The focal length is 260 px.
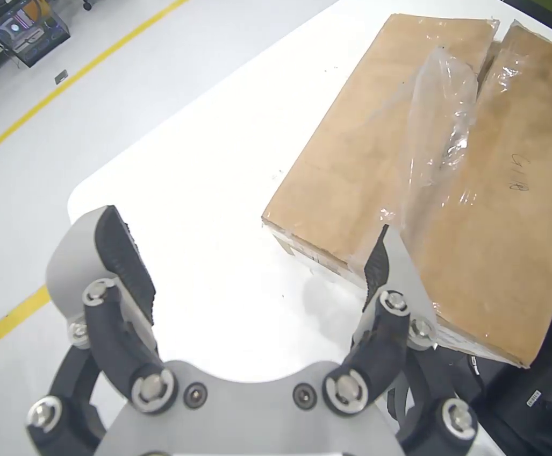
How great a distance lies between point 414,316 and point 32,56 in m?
3.15

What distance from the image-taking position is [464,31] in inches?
10.84

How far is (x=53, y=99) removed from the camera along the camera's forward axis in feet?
5.42

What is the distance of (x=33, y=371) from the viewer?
3.466 feet

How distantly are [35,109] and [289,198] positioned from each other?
2452mm

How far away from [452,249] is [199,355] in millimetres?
356

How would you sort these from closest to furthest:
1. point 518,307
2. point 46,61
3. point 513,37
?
point 518,307 → point 513,37 → point 46,61

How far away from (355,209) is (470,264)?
0.319ft

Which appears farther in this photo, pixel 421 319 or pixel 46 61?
pixel 46 61

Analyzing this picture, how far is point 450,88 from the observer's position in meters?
0.26

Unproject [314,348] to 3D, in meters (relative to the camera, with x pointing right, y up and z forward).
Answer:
(0.053, -0.166, 0.365)

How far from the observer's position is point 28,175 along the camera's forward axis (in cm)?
145.5

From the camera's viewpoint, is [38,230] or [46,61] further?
[46,61]

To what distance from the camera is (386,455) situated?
53mm

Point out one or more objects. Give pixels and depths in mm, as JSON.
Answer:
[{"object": "small scribble", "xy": [518, 185], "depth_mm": 223}]

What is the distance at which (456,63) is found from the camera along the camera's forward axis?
26.7 centimetres

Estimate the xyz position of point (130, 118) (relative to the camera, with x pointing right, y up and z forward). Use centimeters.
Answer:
(-87.9, 66.1, 143.5)

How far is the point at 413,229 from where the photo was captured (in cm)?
22.7
